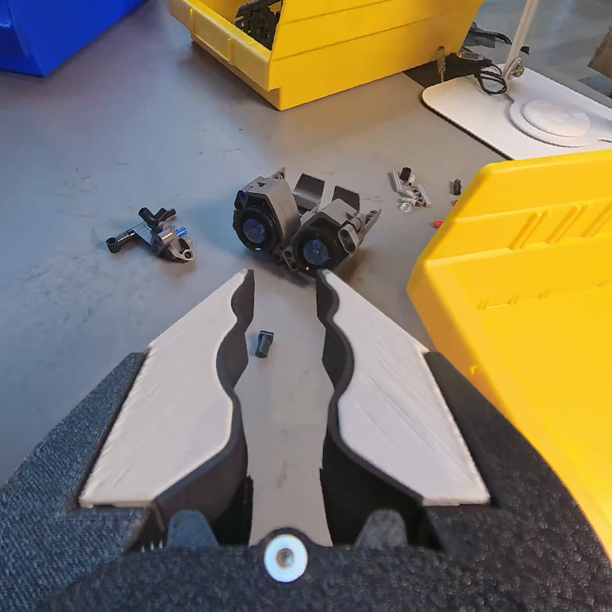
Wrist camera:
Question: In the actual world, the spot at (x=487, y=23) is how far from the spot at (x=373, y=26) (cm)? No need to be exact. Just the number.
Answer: 249

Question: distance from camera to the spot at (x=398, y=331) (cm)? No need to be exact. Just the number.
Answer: 10

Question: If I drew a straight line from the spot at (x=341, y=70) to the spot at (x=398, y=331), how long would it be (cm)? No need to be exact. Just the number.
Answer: 37

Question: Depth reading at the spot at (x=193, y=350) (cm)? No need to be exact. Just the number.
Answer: 9

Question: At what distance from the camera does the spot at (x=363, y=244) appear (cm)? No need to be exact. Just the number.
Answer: 28

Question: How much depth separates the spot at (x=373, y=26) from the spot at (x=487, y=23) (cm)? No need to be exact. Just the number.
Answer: 187

